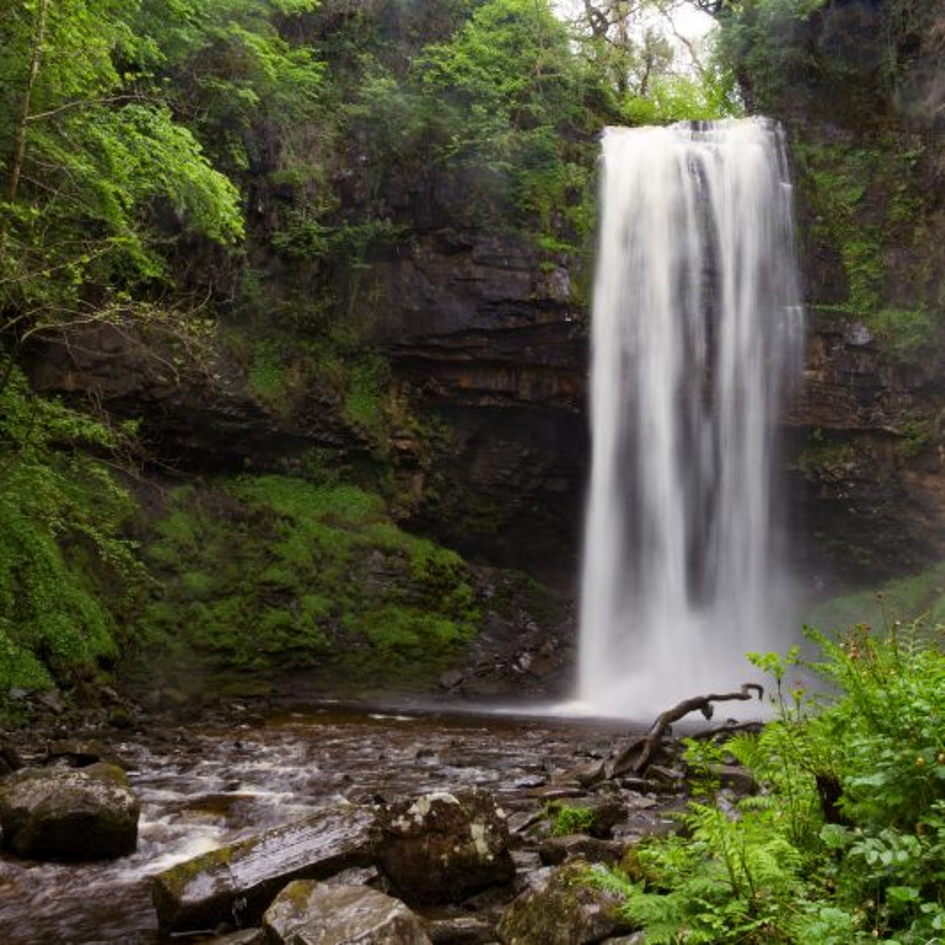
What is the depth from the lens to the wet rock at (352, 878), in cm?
498.0
